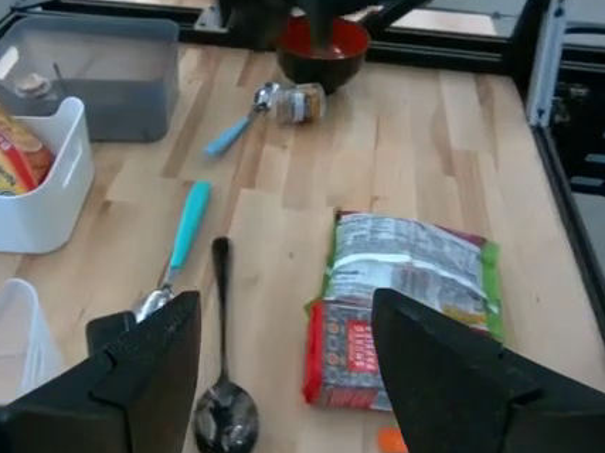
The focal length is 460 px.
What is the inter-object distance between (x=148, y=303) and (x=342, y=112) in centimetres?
34.1

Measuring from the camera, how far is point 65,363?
1.096 feet

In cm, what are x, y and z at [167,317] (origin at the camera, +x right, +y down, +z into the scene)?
(-2.6, 1.8, 8.6)

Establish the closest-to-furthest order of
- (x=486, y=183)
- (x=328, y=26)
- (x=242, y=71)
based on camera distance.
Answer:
(x=328, y=26) < (x=486, y=183) < (x=242, y=71)

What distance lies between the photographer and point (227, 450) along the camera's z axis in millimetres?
294

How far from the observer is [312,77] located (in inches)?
21.66

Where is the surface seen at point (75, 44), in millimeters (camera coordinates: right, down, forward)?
(-305, -246, 583)

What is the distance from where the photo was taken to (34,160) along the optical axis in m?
0.418

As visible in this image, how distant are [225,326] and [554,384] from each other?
0.319 metres

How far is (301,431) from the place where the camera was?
322mm

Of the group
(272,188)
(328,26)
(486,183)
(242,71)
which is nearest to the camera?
(328,26)

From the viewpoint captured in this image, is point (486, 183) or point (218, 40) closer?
point (486, 183)

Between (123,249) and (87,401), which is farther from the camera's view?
(123,249)

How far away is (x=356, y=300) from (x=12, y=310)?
0.923 feet

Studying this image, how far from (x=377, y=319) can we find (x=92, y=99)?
0.457 metres

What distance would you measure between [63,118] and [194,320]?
0.421 m

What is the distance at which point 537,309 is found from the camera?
412 mm

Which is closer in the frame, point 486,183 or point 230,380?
point 230,380

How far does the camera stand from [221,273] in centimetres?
39.7

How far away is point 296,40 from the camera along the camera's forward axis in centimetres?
59.2

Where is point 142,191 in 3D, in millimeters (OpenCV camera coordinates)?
(-165, -36, 457)

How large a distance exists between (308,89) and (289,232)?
192 millimetres

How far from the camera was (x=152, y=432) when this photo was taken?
0.067 meters
